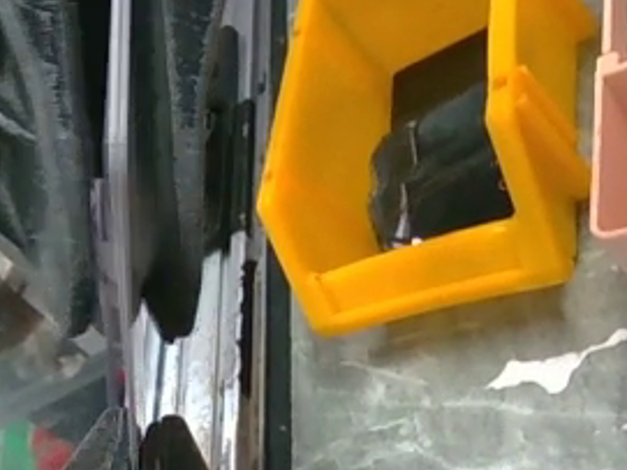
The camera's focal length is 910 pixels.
Q: What distance is the surface at <528, 387> from the camera at? [centimetres] No need to be exact.
A: 37 cm or so.
Q: Camera distance of the surface at <299, 251>? [centimetres] No need to be exact.
A: About 41 cm from the camera.
Q: Compare the depth of the surface at <102, 218> and the surface at <533, 438>; which is closer to the camera?
A: The surface at <102, 218> is in front.
Q: how about the surface at <607, 360>, is it farther than 24 cm from the camera
Return a boolean.
A: True
Q: how much further back is the surface at <246, 325> compared to the surface at <119, 295>
[centimetres] No need to be exact.
A: The surface at <246, 325> sits 35 cm further back.
Q: Any idea how far the surface at <119, 295> is from the surface at <533, 438>? [centimetres] No need to be exact.
A: The distance is about 25 cm.
